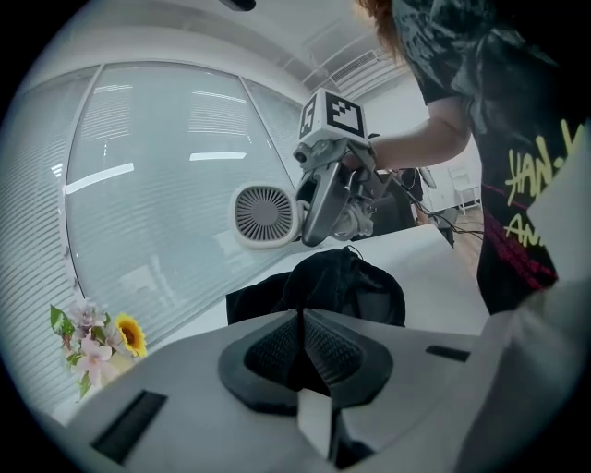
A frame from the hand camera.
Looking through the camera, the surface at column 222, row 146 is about 22.3 inches away.
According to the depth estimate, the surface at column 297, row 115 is 48.6 inches from the camera.
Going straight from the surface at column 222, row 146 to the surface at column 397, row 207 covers 32.4 inches.
